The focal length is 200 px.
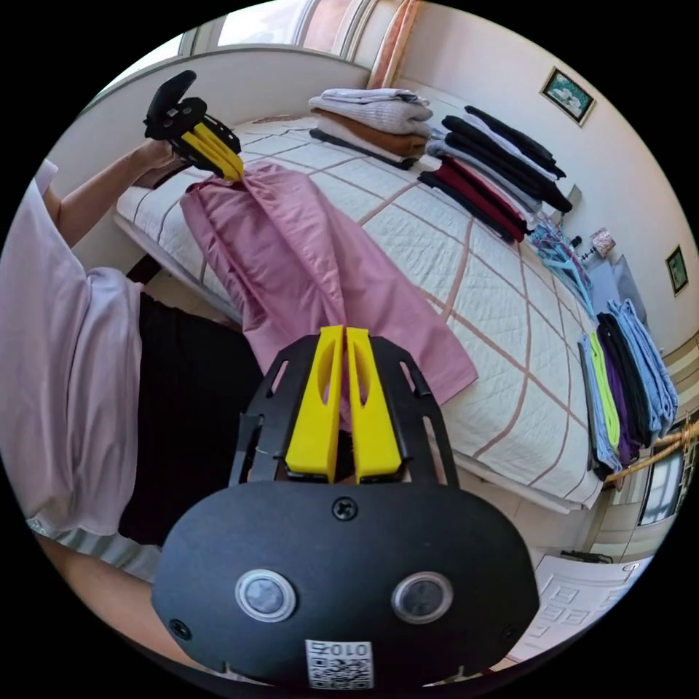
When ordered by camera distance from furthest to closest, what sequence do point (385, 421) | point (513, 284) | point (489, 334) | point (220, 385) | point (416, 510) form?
point (513, 284) > point (489, 334) > point (220, 385) > point (385, 421) > point (416, 510)

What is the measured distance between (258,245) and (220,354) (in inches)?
6.16

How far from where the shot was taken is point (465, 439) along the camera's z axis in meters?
0.280

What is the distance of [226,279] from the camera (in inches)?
9.80

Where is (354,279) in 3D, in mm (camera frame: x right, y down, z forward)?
(6, -99, 244)

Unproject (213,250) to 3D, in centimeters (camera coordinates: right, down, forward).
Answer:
(-20.3, -16.2, 24.0)

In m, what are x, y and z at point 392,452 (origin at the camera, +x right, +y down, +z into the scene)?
(0.014, 0.032, 0.064)

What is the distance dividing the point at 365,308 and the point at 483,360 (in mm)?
191

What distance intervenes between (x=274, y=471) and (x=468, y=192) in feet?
2.307

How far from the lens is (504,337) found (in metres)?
0.287

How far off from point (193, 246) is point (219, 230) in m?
0.085

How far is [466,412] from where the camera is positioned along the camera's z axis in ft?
0.851

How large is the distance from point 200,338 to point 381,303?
0.239 metres

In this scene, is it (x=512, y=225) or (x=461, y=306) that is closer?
(x=461, y=306)

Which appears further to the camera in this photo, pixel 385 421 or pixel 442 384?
pixel 442 384

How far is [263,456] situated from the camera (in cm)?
6.1

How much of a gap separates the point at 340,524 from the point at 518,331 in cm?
42.1

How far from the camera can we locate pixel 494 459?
280 mm

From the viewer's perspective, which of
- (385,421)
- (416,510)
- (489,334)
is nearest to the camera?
(416,510)

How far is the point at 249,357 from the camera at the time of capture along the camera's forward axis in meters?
0.240

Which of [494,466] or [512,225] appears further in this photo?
[512,225]

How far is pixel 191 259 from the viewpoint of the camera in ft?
0.920

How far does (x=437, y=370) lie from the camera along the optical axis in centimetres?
23.5
